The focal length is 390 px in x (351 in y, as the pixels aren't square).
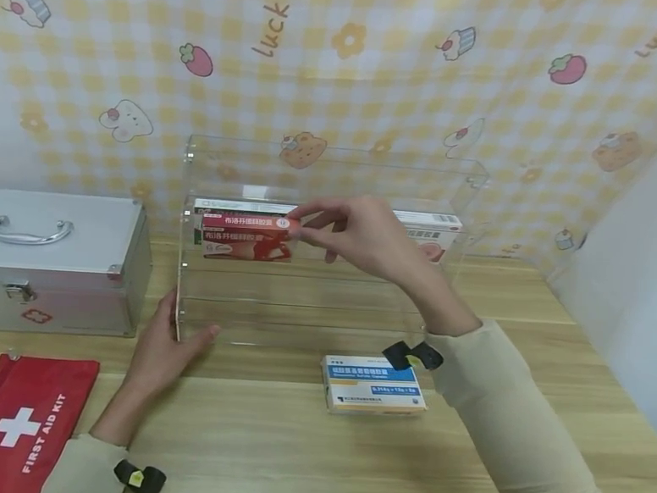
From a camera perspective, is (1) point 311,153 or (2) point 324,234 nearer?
(2) point 324,234

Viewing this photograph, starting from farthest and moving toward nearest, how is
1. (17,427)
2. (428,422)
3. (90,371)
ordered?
(428,422) > (90,371) > (17,427)

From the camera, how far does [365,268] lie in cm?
38.4

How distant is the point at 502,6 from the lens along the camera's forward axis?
1.594 feet

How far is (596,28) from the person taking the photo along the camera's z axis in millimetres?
565

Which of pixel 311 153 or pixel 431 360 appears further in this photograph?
pixel 311 153

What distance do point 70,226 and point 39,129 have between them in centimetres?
19.4

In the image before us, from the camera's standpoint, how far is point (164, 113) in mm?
520

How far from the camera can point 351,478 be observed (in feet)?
1.564

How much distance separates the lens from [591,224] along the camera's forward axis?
741mm

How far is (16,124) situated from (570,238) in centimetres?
92.8

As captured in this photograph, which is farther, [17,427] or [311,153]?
[311,153]

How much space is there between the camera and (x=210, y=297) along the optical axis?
0.623 m

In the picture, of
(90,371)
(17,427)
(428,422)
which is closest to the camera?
(17,427)

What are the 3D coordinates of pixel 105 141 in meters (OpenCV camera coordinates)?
(-0.326, -0.174, 0.531)

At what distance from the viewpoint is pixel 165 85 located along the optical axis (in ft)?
1.610

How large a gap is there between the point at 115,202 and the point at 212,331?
0.240 meters

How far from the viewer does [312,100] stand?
0.508 metres

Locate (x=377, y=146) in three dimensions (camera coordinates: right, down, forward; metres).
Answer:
(0.069, -0.162, 0.598)

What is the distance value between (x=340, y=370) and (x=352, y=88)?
41.0 centimetres

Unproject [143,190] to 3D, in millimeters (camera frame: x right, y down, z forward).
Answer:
(-308, -104, 615)

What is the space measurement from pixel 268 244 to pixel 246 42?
10.16 inches

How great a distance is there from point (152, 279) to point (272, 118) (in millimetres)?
344
